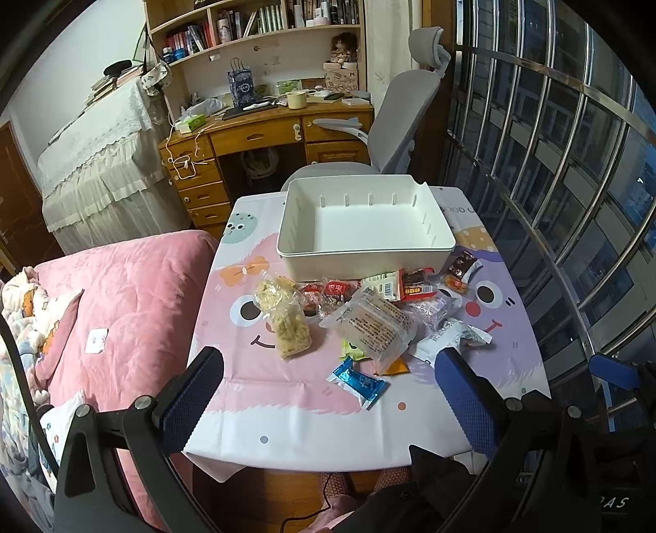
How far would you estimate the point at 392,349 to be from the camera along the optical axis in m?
0.343

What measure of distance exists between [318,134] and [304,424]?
122.5 centimetres

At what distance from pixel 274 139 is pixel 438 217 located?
101.3 centimetres

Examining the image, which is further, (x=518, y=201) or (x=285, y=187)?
(x=285, y=187)

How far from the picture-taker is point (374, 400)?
0.346 meters

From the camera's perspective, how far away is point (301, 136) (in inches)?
44.55

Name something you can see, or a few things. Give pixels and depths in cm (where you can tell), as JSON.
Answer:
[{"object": "blue foil packet", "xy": [359, 383], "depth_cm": 34.3}, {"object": "pink quilted bed", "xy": [123, 312], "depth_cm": 63.5}, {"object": "clear biscuit packet", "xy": [373, 324]}, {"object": "small table", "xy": [287, 414], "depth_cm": 34.2}, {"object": "grey office chair", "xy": [402, 107], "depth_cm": 66.4}, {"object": "cluttered wooden desk", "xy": [263, 135], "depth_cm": 111.1}]

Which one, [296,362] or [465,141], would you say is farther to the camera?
[465,141]

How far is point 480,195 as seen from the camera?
0.689 m

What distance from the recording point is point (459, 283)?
17.00 inches

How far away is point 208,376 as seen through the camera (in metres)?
0.093

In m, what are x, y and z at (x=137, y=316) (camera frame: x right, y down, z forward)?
(-0.587, 0.120, 0.619)

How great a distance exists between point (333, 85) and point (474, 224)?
4.156 feet

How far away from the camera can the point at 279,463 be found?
295mm

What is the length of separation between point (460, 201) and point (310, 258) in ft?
1.596

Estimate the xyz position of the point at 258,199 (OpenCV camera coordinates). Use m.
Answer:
(-0.193, -0.223, 0.678)

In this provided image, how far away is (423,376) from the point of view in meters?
0.358

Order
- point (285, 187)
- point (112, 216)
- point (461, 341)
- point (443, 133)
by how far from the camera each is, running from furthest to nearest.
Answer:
1. point (112, 216)
2. point (285, 187)
3. point (443, 133)
4. point (461, 341)
